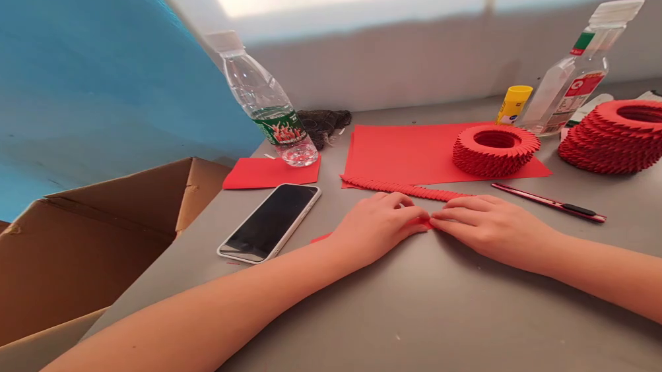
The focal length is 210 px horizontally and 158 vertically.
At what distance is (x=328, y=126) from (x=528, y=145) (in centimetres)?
37.4

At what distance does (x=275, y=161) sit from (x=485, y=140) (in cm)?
37.2

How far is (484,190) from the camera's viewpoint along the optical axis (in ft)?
0.823

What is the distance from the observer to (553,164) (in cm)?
25.7

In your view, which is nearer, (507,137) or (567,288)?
(567,288)

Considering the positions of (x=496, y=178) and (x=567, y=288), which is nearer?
(x=567, y=288)

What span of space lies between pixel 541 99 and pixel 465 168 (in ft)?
0.759

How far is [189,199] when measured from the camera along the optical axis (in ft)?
1.661

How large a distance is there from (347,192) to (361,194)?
0.077 ft

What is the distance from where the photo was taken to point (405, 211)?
201mm

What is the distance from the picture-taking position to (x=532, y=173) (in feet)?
0.807

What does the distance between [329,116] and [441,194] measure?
35.4 centimetres

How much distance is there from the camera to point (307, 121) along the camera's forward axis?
48.3 centimetres

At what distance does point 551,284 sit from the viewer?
14.4 cm

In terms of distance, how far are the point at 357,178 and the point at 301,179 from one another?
0.101 meters

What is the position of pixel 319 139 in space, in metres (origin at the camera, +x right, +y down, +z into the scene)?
(-0.020, -0.123, 0.447)

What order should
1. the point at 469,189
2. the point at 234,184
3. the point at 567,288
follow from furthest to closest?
the point at 234,184 > the point at 469,189 > the point at 567,288

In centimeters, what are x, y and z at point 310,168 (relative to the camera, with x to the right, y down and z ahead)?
(-3.5, -4.1, 39.7)

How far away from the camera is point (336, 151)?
1.409 ft

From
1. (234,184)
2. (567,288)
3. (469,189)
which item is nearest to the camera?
(567,288)

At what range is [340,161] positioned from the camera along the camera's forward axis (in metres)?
0.399

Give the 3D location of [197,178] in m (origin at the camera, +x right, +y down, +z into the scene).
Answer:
(-0.305, -0.020, 0.579)
